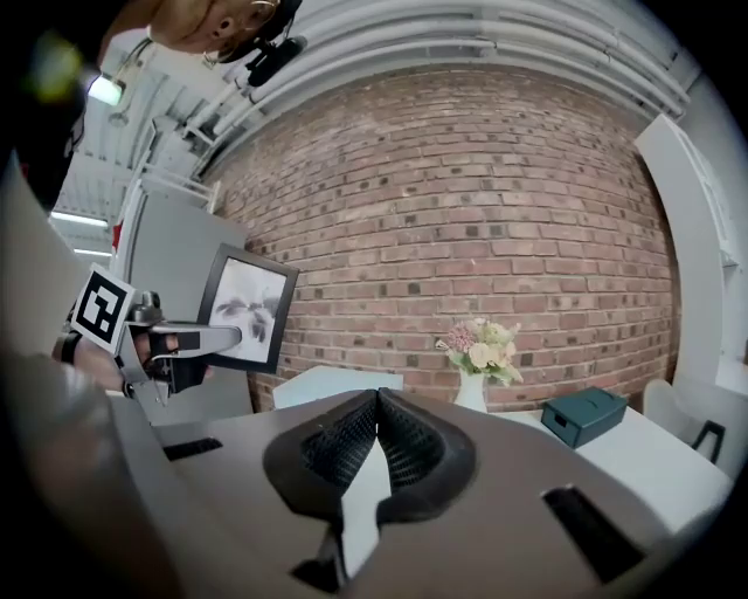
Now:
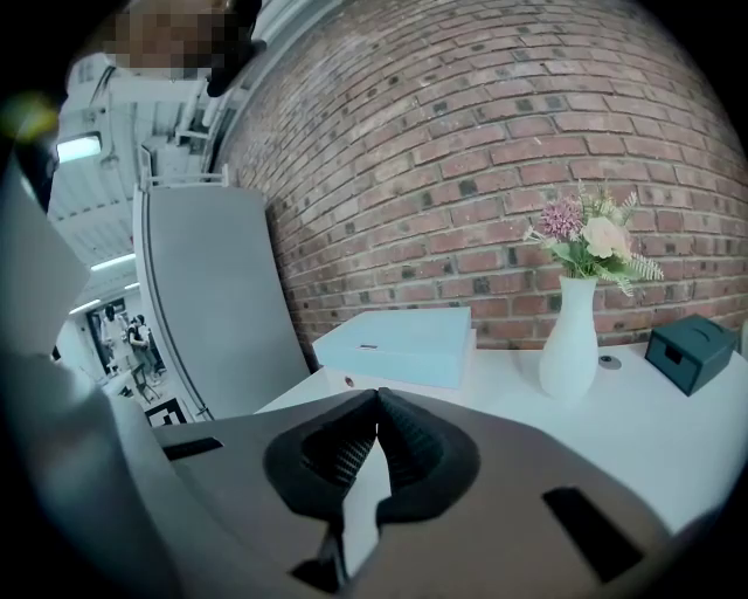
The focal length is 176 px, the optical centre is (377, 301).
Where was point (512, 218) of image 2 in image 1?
[441, 316]
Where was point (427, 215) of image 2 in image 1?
[380, 302]
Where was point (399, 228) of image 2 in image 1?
[358, 305]
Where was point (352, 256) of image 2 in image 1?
[315, 316]
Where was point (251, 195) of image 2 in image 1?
[235, 233]
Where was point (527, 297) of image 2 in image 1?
[445, 373]
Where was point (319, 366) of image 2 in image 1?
[263, 405]
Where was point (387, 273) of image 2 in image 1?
[342, 337]
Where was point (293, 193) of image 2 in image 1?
[275, 243]
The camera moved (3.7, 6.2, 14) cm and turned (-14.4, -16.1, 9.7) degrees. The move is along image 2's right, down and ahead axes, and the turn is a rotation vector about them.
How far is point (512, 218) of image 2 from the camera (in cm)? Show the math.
In image 1: (441, 316)
Lens distortion: too large to triangulate
Depth ≈ 32.4 cm
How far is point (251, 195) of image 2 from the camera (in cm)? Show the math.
In image 1: (235, 233)
Lens distortion: too large to triangulate
Depth ≈ 67.1 cm
